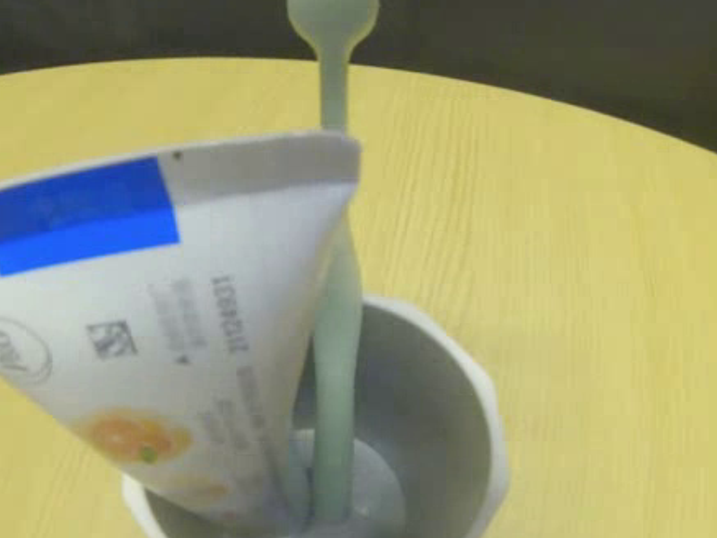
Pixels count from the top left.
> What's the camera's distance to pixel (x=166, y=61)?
411 mm, roughly.
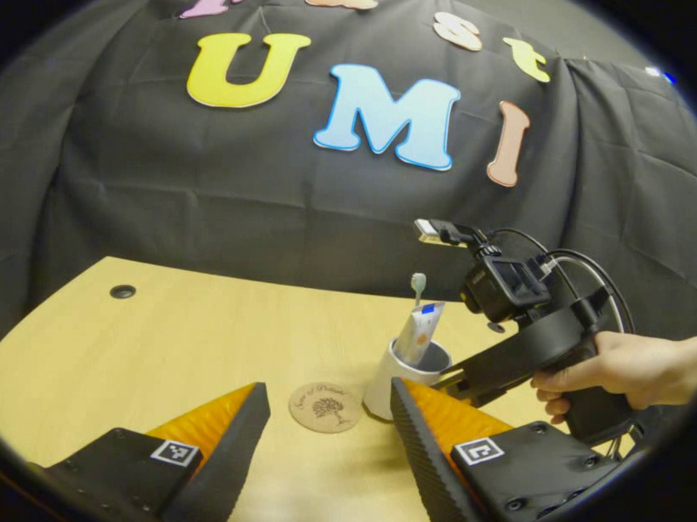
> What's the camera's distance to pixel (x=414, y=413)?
102 mm, roughly.
